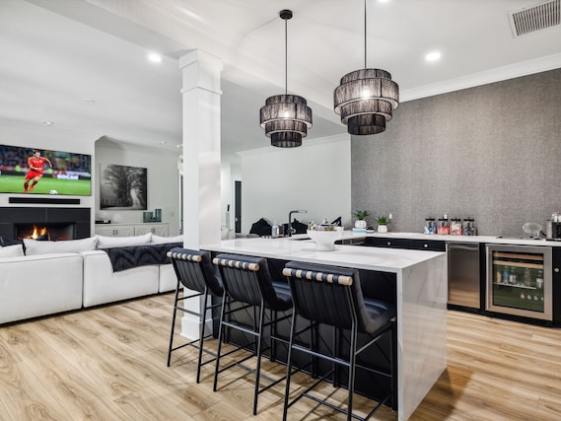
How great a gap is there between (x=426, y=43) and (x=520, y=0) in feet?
2.76

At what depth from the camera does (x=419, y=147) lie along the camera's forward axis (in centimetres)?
473

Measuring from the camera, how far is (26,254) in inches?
155

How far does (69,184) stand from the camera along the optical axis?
23.8 feet

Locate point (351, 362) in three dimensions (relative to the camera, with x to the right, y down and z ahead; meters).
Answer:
(0.36, 0.76, 1.68)

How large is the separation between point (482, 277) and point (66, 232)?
7.75 m

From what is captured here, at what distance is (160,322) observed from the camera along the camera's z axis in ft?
12.0

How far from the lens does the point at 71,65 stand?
399 centimetres

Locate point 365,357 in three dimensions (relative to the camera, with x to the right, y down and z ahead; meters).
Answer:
(0.55, 0.94, 2.17)

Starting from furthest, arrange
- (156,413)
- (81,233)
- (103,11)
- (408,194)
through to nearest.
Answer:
(81,233) > (408,194) > (103,11) > (156,413)

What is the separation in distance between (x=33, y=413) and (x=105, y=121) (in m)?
5.58

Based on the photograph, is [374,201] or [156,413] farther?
[374,201]

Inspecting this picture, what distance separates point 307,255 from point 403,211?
3.02 meters

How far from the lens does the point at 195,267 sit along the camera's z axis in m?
2.48

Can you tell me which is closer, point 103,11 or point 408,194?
point 103,11

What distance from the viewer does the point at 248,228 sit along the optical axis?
29.9 ft

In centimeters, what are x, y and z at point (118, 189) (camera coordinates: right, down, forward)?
(-399, -51, 856)

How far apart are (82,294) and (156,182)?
556 centimetres

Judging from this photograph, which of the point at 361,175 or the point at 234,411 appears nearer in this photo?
the point at 234,411

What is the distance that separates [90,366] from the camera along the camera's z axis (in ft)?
8.69

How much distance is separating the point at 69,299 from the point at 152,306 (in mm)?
898

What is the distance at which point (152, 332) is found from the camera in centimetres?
335

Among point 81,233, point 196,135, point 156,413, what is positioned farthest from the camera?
point 81,233
